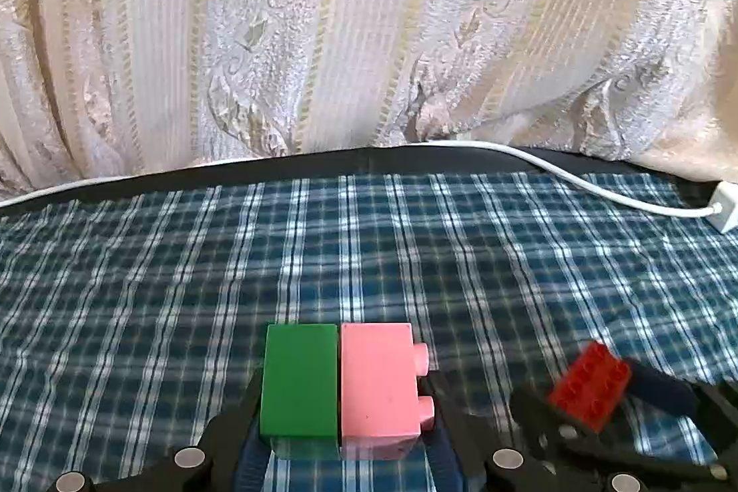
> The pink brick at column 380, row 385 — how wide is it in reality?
1.9 centimetres.
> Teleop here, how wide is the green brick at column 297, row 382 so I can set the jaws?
1.9 centimetres.
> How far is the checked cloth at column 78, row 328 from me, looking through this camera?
23.6 centimetres.
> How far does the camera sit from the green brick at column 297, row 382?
9.8 centimetres.
